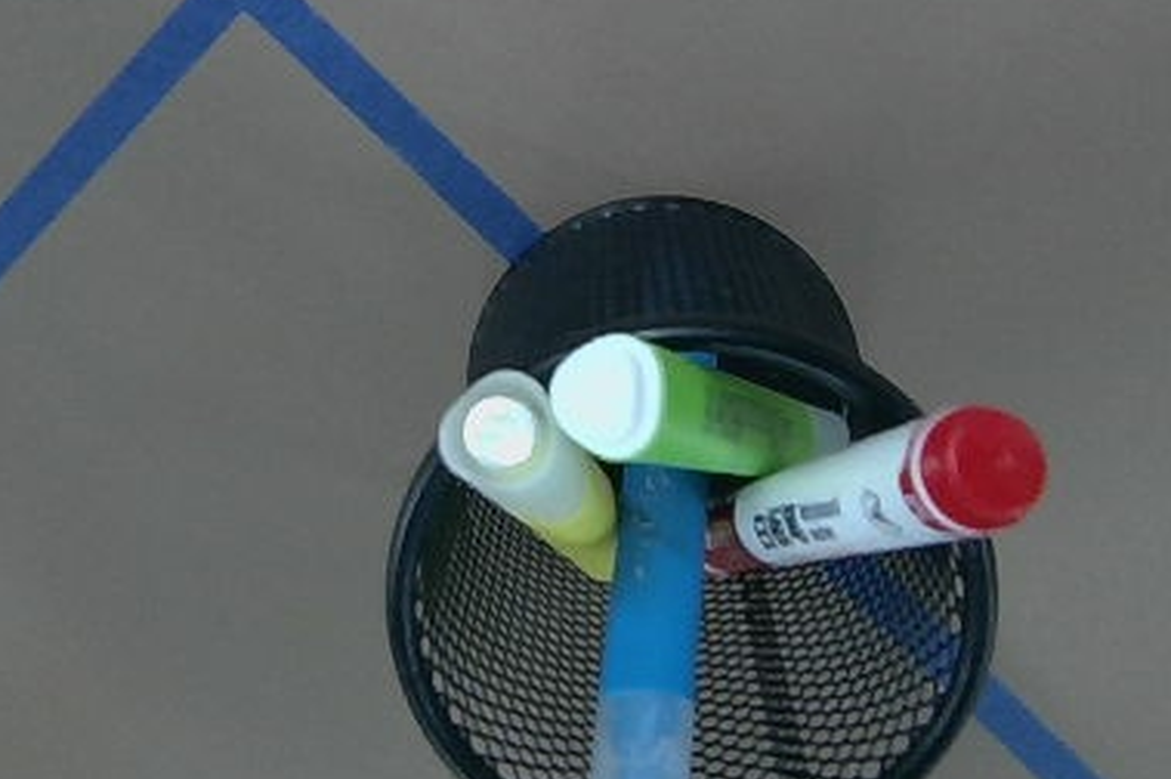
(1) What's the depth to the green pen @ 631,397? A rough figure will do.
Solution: 17 cm.
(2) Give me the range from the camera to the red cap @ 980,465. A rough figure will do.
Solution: 15 cm.
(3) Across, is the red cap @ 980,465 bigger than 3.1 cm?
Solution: No.
